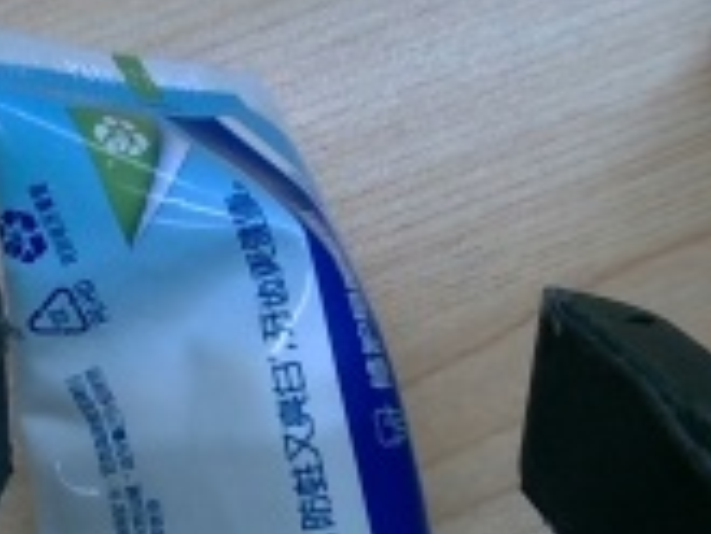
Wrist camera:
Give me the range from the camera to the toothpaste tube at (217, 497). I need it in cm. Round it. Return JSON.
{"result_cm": 10}

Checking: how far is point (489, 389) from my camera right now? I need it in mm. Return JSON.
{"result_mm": 139}

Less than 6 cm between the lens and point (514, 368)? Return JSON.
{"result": false}

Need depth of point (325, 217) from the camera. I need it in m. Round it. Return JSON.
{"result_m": 0.11}

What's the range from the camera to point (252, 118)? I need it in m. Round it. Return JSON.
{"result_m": 0.12}

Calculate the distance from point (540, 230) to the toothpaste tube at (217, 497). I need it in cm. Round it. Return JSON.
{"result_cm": 7}

